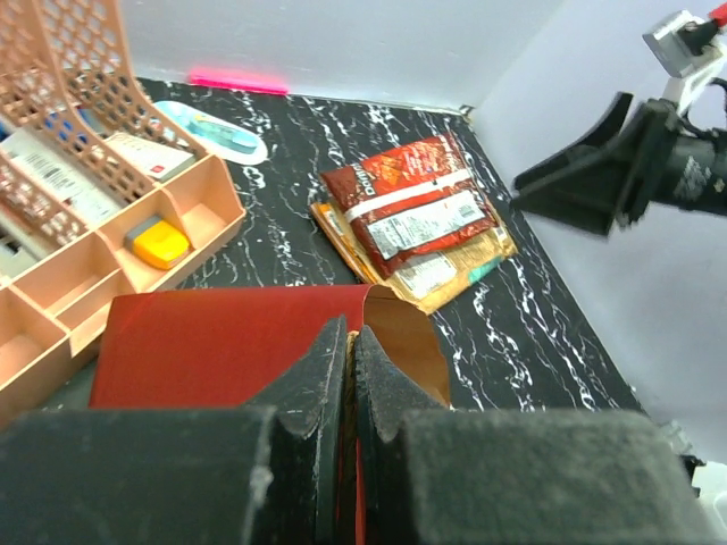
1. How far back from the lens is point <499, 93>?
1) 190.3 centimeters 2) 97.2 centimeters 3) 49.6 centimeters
2)
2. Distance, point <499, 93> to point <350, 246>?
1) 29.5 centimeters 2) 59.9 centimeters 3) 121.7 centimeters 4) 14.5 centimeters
2)
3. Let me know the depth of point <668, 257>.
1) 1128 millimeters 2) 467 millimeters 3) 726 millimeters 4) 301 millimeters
3)
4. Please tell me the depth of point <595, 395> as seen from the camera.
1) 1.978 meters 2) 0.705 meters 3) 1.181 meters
2)
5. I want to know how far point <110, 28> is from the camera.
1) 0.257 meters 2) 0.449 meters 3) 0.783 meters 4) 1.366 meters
2)
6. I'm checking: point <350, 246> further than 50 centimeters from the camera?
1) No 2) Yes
2)
